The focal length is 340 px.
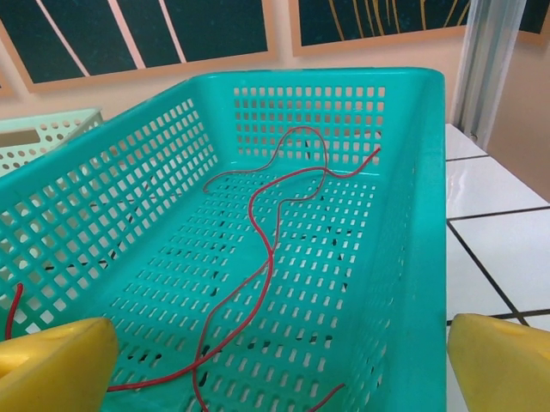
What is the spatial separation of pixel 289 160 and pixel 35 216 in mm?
247

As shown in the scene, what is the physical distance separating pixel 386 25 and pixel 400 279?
0.400 metres

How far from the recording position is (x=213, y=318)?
233mm

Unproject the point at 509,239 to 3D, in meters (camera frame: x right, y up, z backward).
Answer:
(0.188, -0.024, -0.270)

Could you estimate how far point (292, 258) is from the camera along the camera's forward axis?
273 mm

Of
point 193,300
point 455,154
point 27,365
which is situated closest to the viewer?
point 27,365

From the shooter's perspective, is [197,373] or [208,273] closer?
[197,373]

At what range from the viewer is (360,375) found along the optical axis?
156mm

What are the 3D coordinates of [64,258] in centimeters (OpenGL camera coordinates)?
(-14.8, -3.5, -23.7)

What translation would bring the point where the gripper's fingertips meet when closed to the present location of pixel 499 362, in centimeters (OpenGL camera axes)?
(4.7, 0.1, 2.0)

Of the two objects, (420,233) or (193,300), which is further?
(193,300)

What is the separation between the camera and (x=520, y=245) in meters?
0.263

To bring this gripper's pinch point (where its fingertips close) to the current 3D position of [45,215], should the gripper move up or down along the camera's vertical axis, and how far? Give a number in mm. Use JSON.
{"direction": "up", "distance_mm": 31}

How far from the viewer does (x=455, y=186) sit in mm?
340

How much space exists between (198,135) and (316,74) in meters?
0.136

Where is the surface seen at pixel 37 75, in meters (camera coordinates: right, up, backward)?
(-0.304, 0.173, -0.431)

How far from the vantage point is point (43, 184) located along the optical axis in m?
0.224

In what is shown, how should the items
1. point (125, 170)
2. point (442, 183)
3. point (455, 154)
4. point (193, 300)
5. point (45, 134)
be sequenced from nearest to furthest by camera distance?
point (442, 183), point (193, 300), point (125, 170), point (455, 154), point (45, 134)

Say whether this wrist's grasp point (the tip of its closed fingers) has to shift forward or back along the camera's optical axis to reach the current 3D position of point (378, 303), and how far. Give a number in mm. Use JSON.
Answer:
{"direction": "forward", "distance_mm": 72}

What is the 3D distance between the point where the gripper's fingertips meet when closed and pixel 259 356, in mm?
127

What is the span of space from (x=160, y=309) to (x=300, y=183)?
0.189 metres

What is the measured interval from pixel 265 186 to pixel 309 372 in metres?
0.207

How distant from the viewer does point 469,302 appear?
8.93 inches

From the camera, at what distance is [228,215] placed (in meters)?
0.330

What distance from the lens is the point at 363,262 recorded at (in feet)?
0.852

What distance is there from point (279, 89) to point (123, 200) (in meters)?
0.183

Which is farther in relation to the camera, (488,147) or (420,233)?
(488,147)
